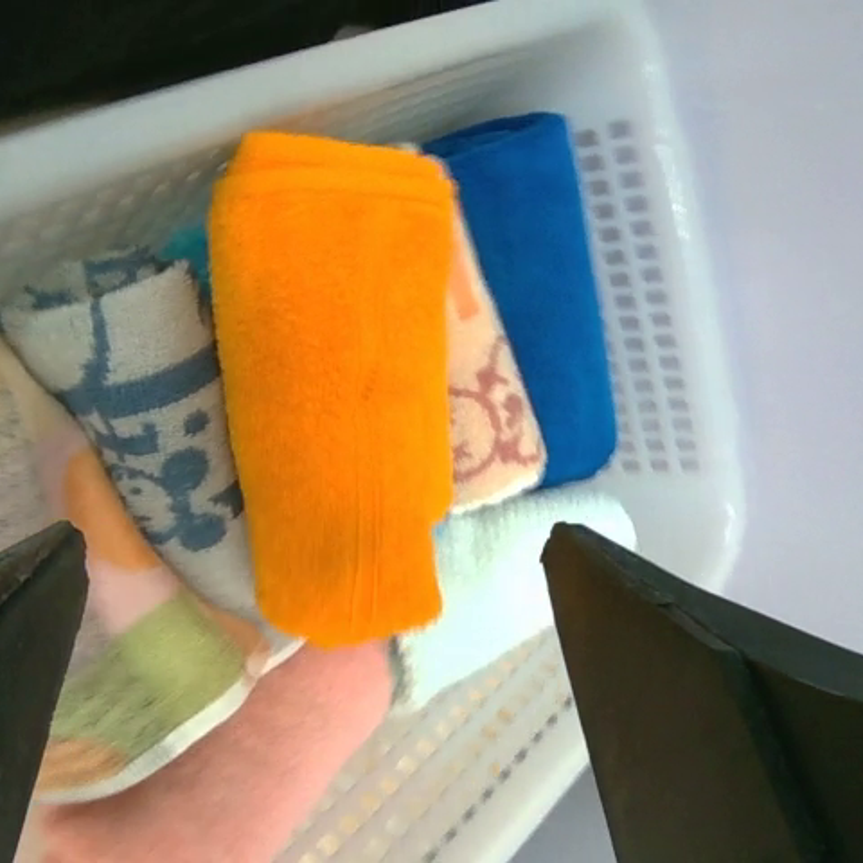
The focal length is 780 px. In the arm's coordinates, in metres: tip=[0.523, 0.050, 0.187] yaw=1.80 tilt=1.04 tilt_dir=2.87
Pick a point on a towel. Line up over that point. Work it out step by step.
Towel: at (333, 211)
Going straight down, the gripper lands at: (119, 505)
Gap right in the image ≈ 0.030 m
Gap up in the image ≈ 0.076 m
Image right, in the arm's axes = (cos(yaw), sin(yaw)) = (cos(1.80), sin(1.80)) = (-0.227, 0.974)
Image up, in the arm's axes = (-sin(yaw), cos(yaw)) = (-0.974, -0.227)
Move = gap right · image right + gap up · image up = 0.030 · (-0.227, 0.974) + 0.076 · (-0.974, -0.227) = (-0.081, 0.012) m
Target = tip + move = (0.523, 0.050) + (-0.081, 0.012) = (0.442, 0.062) m
Distance to move = √((-0.081)² + 0.012²) = 0.082 m
Lined up to begin with (within 0.02 m)? 0.082 ≥ 0.02, so no
